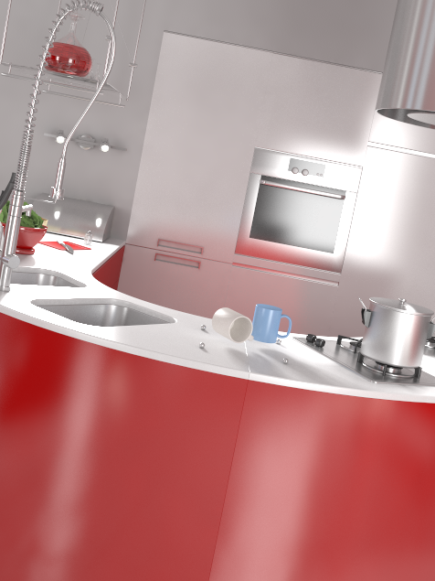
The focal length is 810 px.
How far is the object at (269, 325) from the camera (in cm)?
242.1
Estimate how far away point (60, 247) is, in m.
3.765
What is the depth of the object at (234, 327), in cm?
234.2
